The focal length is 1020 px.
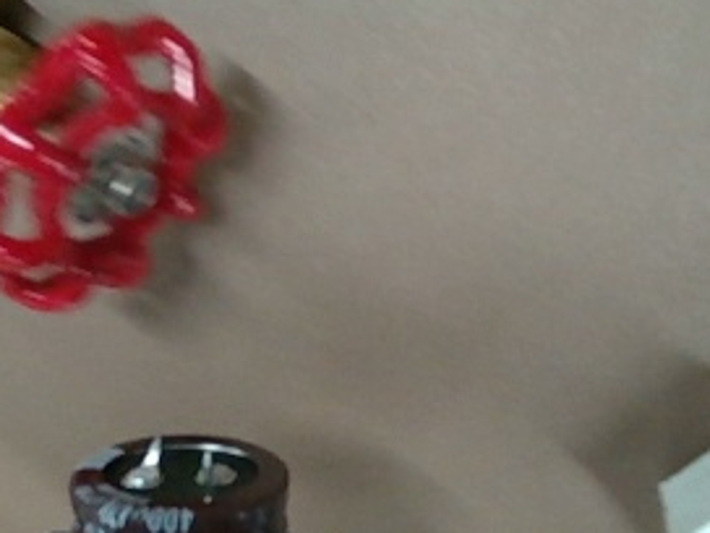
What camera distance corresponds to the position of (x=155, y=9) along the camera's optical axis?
182 mm

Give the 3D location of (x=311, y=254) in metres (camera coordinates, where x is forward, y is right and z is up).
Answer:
(0.184, -0.008, 0.002)

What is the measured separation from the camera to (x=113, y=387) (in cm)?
19.7

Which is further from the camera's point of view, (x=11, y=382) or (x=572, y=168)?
(x=11, y=382)

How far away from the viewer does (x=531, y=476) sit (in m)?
0.185

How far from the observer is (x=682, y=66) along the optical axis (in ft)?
0.551

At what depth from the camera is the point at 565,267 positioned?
0.581 feet

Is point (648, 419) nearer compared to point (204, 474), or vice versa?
point (204, 474)

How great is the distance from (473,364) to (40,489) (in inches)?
3.65

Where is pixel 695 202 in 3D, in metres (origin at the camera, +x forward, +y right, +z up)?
(0.172, 0.055, 0.011)

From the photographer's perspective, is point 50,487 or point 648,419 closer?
point 648,419

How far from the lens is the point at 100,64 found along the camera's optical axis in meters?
0.142

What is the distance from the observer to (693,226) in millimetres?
172

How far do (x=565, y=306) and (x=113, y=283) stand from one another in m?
0.077

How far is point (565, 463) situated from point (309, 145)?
72mm

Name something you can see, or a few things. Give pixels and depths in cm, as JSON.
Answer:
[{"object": "red-handled brass valve", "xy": [90, 158], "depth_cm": 14.9}]

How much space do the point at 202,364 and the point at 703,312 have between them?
0.293 feet

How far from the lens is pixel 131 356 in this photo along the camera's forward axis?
0.639 feet
